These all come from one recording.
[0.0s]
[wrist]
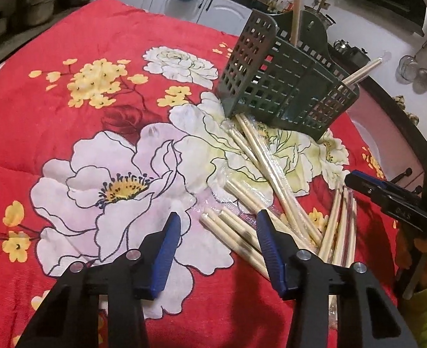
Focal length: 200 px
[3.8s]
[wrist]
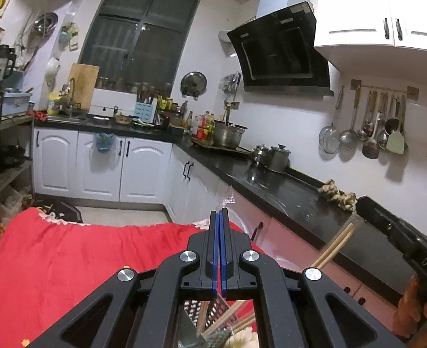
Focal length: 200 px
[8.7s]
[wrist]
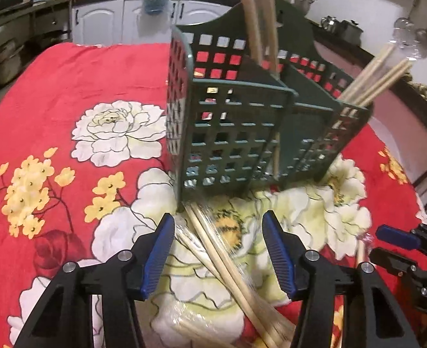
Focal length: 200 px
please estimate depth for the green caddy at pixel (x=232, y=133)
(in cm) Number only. 11.6
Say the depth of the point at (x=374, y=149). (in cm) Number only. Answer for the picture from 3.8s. 75.4
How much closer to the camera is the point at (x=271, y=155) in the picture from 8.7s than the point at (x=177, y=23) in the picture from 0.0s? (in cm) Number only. 24.1
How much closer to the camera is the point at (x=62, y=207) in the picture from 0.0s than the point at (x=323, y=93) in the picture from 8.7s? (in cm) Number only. 3.3
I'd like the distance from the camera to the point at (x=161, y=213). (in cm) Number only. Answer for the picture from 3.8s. 179.0
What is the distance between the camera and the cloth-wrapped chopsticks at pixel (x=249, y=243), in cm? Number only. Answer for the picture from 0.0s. 13.3
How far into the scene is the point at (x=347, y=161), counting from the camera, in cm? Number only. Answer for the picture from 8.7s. 23.9
